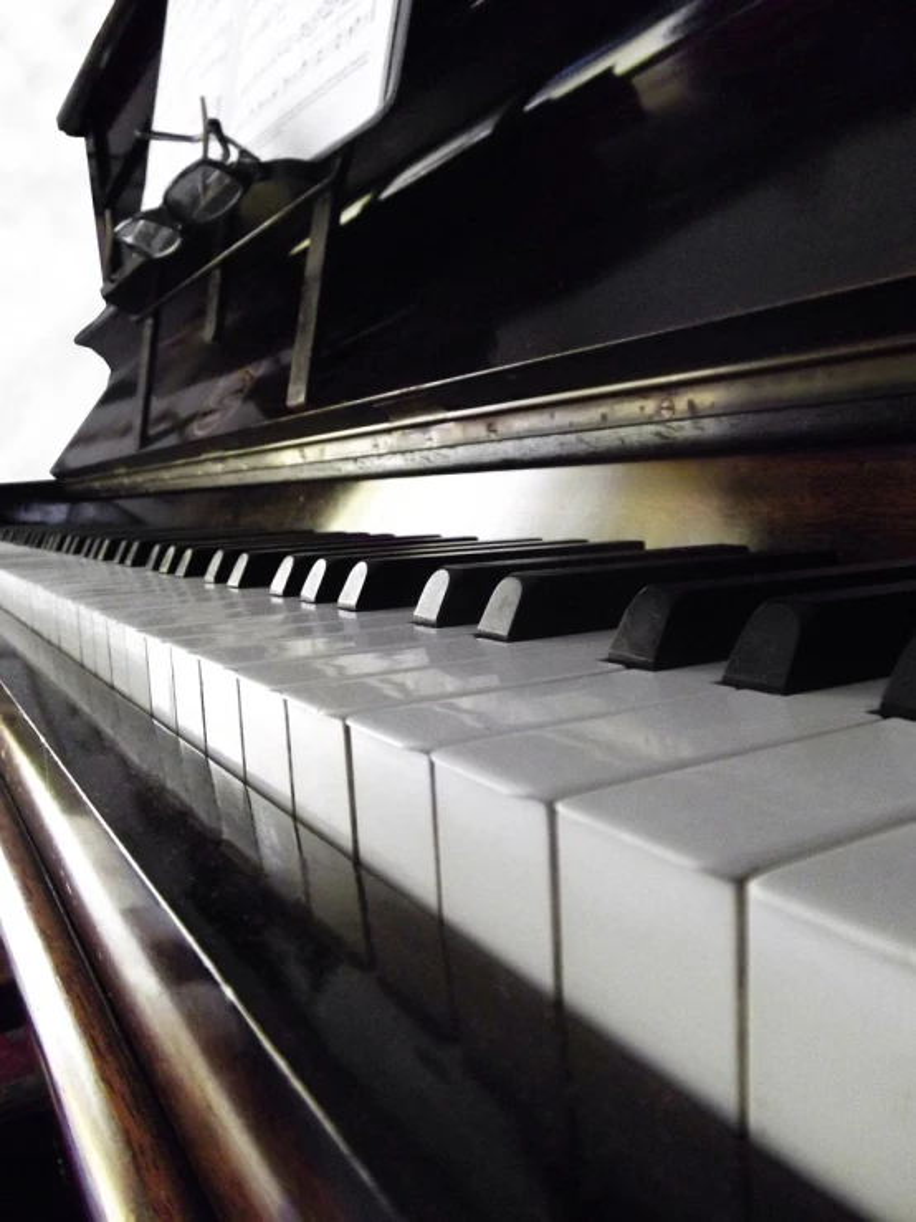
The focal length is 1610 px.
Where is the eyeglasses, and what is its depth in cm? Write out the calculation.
Location: (190, 194)
Endpoints: (134, 252), (240, 144)
Apparent size = sqrt((240 - 134)^2 + (252 - 144)^2) = 151 px
Actual size ≈ 10.6 cm
Distance from the camera = focal length * actual size / apparent size = 1610 * 10.6 / 151 = 113.0 cm
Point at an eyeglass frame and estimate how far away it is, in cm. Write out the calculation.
Location: (224, 166)
Endpoints: (134, 252), (233, 139)
Apparent size = sqrt((233 - 134)^2 + (252 - 139)^2) = 150 px
Actual size ≈ 10.2 cm
Distance from the camera = focal length * actual size / apparent size = 1610 * 10.2 / 150 = 109.5 cm
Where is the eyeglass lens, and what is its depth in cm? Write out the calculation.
Location: (204, 194)
Endpoints: (166, 204), (243, 184)
Apparent size = sqrt((243 - 166)^2 + (204 - 184)^2) = 80 px
Actual size ≈ 5.6 cm
Distance from the camera = focal length * actual size / apparent size = 1610 * 5.6 / 80 = 112.7 cm
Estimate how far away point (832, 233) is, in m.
0.739
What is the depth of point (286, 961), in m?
0.586
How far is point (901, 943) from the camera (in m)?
0.498
